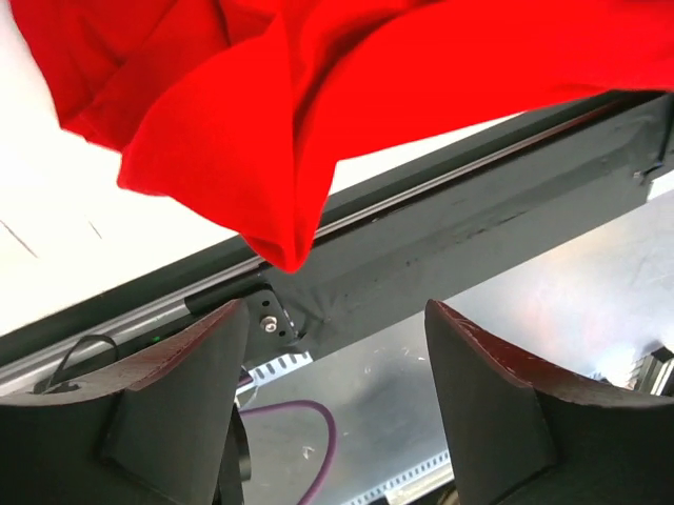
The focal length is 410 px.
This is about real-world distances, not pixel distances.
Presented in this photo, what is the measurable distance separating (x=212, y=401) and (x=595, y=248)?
19.54 inches

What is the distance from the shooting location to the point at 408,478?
0.627m

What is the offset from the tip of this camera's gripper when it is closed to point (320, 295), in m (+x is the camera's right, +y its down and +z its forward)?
(-0.015, 0.015, 0.215)

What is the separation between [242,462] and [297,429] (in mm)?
219

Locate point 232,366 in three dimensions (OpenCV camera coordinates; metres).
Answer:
(-0.033, 0.033, 0.127)

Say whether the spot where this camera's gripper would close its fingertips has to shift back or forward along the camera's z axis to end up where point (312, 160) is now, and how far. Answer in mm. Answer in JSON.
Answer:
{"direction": "forward", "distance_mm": 67}

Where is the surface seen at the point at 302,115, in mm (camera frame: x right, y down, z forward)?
(-20, -79, 227)

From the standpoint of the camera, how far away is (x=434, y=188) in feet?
1.145

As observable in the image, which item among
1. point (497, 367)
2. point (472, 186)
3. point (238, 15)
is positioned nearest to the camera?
point (497, 367)

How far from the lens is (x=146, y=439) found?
0.238 ft

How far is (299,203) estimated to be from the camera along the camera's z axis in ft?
0.676

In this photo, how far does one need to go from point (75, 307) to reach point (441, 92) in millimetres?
296

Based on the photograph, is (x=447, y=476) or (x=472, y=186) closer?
(x=472, y=186)

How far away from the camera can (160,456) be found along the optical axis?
7.8cm

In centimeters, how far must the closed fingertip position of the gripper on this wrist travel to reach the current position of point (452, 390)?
5.2

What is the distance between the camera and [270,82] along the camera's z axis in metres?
0.165

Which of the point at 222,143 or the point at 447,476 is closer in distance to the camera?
the point at 222,143

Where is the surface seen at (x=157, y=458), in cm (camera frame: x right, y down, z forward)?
(-3.4, 3.7, 7.6)

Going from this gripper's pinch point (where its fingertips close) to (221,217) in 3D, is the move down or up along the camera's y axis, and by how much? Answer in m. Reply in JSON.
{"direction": "up", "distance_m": 0.034}

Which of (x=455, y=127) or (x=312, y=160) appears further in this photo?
(x=455, y=127)

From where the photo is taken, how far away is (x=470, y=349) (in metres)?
0.098

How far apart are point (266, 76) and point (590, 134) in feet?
1.096

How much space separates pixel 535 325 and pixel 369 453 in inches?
10.81

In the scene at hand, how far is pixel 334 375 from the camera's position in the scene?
1.424 feet

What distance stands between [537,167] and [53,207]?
1.243 ft

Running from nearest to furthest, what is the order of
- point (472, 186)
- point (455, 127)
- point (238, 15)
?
point (238, 15) < point (455, 127) < point (472, 186)

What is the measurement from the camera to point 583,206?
422mm
